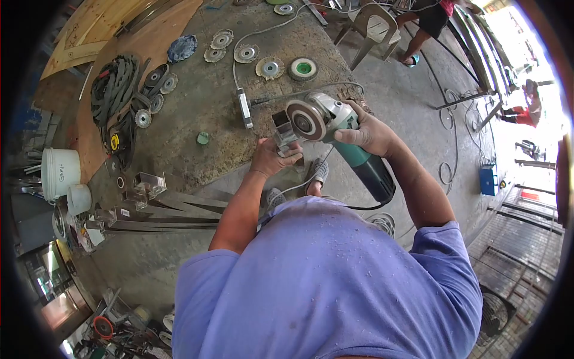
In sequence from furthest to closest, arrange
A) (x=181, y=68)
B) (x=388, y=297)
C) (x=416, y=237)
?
(x=181, y=68), (x=416, y=237), (x=388, y=297)

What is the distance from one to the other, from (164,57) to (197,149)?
46.0 cm

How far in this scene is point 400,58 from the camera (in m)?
1.260

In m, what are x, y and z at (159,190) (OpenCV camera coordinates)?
(-0.310, 0.018, 0.353)

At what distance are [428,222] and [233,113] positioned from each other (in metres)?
0.599

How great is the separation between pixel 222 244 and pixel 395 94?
5.562 ft

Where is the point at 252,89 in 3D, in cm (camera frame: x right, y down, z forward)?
(-12.4, -29.8, 53.1)

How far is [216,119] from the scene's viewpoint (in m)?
0.536

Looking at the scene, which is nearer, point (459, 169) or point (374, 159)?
point (374, 159)

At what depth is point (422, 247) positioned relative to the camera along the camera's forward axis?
0.263 metres

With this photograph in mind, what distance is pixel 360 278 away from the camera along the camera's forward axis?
190 mm

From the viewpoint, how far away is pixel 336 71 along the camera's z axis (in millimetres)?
529

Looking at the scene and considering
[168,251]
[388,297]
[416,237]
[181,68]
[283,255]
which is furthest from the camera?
[168,251]

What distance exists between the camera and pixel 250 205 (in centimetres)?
41.0

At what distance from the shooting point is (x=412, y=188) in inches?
11.63

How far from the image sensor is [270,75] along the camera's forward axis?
517mm

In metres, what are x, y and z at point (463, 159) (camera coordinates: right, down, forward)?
(1.946, -0.260, 1.377)

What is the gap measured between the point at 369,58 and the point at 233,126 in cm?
148.1

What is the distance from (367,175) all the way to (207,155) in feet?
1.571

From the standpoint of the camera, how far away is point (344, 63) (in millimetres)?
528

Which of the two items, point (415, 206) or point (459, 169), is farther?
point (459, 169)

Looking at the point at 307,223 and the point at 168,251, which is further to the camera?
the point at 168,251

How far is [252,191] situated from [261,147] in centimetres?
12.2
